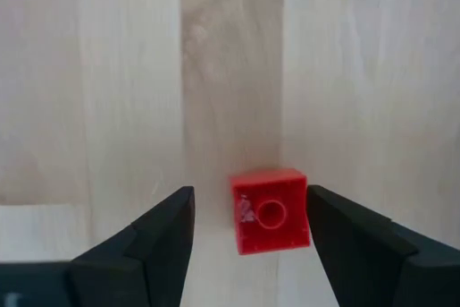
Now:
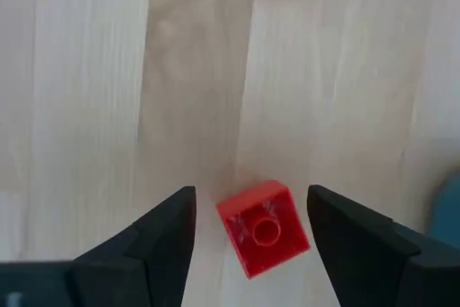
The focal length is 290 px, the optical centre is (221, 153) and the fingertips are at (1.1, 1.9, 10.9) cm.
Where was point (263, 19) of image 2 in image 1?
[296, 9]
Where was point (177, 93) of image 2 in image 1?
[216, 93]
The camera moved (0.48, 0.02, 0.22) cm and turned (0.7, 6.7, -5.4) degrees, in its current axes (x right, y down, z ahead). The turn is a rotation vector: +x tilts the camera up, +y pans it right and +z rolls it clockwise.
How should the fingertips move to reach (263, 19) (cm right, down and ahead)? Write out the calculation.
In image 1: (296, 9)
Lens distortion: small
With the camera's turn undone = (296, 9) rotated by (-0.7, -6.7, 5.4) degrees = (273, 23)
Disparity in x = 273 - 263 = 10 px
Pixels from centre = 273 - 221 = 52 px
Depth = (focal length * move right - pixels from centre * move ahead) / disparity = (290 * 0.48 - 52 * 0.22) / 10 = (139.2 - 11.44) / 10 = 127.76 / 10 = 12.8 cm
Right of the camera = (x - centre x) * depth / focal length = (263 - 221) * 12.8 / 290 = 1.9 cm
Down from the camera = (y - centre y) * depth / focal length = (19 - 153) * 12.8 / 290 = -5.9 cm
Offset = (right, down, depth) - fingertips = (1.9, -5.9, 12.8) - (1.1, 1.9, 10.9) = (0.8, -7.8, 1.9) cm
Would closing now pinch that exact spot? no
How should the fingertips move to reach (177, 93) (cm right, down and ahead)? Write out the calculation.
In image 1: (216, 93)
Lens distortion: small
With the camera's turn undone = (216, 93) rotated by (-0.7, -6.7, 5.4) degrees = (188, 94)
Disparity in x = 188 - 177 = 11 px
Pixels from centre = 188 - 221 = -33 px
Depth = (focal length * move right - pixels from centre * move ahead) / disparity = (290 * 0.48 - (-33) * 0.22) / 11 = (139.2 - (-7.26)) / 11 = 146.46 / 11 = 13.3 cm
Right of the camera = (x - centre x) * depth / focal length = (177 - 221) * 13.3 / 290 = -2.0 cm
Down from the camera = (y - centre y) * depth / focal length = (93 - 153) * 13.3 / 290 = -2.8 cm
Offset = (right, down, depth) - fingertips = (-2.0, -2.8, 13.3) - (1.1, 1.9, 10.9) = (-3.1, -4.7, 2.4) cm
Would closing now pinch that exact spot? no
